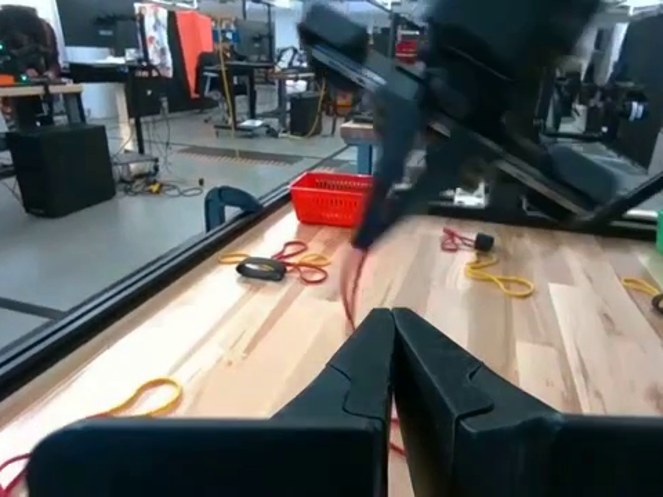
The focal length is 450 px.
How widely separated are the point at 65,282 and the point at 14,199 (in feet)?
5.674

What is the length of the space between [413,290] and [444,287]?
0.038 metres

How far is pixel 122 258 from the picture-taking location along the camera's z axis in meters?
2.625

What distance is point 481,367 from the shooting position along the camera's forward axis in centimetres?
7.2

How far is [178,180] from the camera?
4158mm

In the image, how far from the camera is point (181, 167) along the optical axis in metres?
4.534

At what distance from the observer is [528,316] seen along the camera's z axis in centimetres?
44.6

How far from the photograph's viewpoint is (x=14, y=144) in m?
3.090

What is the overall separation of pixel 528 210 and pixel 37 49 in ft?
12.363

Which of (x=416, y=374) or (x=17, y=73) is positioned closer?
(x=416, y=374)

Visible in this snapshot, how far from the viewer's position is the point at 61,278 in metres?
2.374

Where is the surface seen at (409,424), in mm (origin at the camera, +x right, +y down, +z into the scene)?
(15, 34, 84)

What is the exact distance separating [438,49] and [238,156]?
5.071 meters

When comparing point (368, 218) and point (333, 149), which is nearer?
point (368, 218)

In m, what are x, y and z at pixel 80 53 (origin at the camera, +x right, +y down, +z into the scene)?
(-1.952, -1.525, 3.575)

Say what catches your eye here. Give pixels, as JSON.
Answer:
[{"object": "band", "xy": [357, 282]}]

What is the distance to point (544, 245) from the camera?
63.0 cm

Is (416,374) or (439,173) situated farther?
(439,173)
